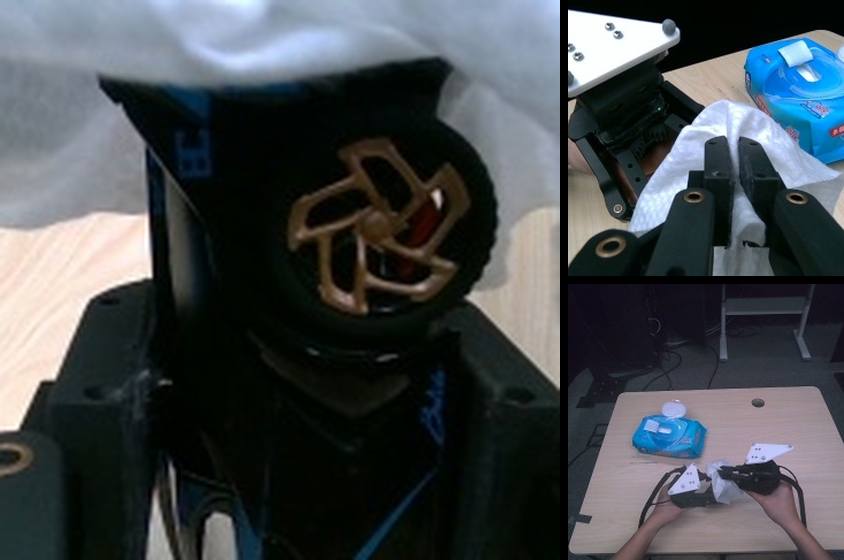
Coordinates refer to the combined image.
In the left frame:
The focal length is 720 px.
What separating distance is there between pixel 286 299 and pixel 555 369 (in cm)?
17.5

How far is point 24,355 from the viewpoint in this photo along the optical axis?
0.246m

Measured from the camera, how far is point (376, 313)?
0.242 feet

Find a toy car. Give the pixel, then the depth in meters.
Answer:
(322, 309), 0.073 meters

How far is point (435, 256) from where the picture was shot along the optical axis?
74 millimetres

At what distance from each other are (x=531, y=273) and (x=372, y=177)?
20.4cm

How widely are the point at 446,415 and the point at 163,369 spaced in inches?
1.30

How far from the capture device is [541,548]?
0.251 ft

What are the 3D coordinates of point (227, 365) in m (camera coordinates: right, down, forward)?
(-0.006, 0.009, 0.078)

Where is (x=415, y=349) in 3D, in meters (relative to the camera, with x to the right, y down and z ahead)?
(0.014, 0.007, 0.078)

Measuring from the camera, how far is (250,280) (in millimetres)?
74

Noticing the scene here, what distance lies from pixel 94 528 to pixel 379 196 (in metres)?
0.044

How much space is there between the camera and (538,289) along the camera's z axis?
25.3 cm

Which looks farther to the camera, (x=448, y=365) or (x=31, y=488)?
(x=448, y=365)

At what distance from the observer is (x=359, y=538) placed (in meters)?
0.080

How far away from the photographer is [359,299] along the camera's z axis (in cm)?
7.3
